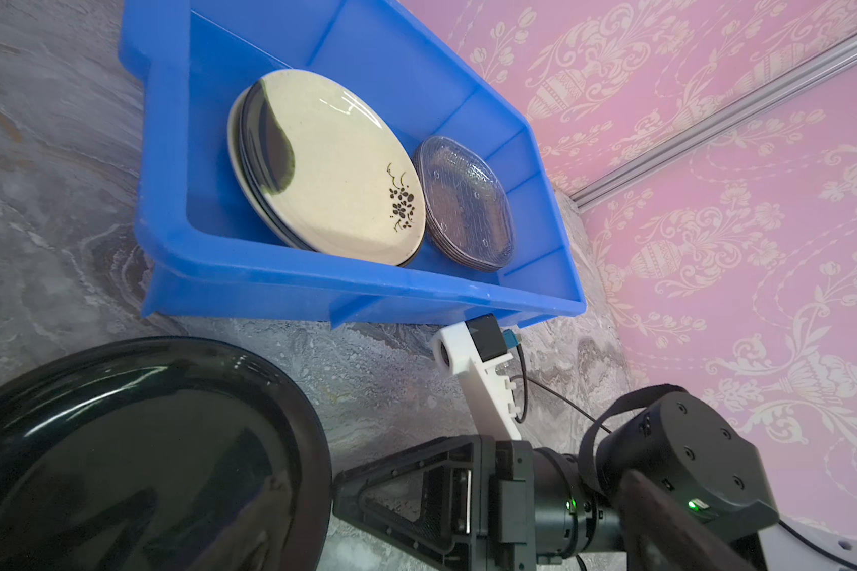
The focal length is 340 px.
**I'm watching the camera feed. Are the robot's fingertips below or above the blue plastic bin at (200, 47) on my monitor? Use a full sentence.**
The robot's fingertips appear below the blue plastic bin at (200, 47) in the image.

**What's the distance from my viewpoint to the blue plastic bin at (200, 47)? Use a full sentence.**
The camera is separated from the blue plastic bin by 0.245m.

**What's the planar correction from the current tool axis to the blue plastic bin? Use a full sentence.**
To face the blue plastic bin head-on, the hand should translate 0.183m to the left and 0.129m up.

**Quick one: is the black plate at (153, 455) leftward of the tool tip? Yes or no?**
Yes

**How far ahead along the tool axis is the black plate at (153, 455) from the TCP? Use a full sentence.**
Looking down the gripper's axis, the fingertips are behind the black plate at (153, 455) by 0.045m.

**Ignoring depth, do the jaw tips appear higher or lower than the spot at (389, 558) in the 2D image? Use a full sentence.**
The jaw tips are higher in the 2D image.

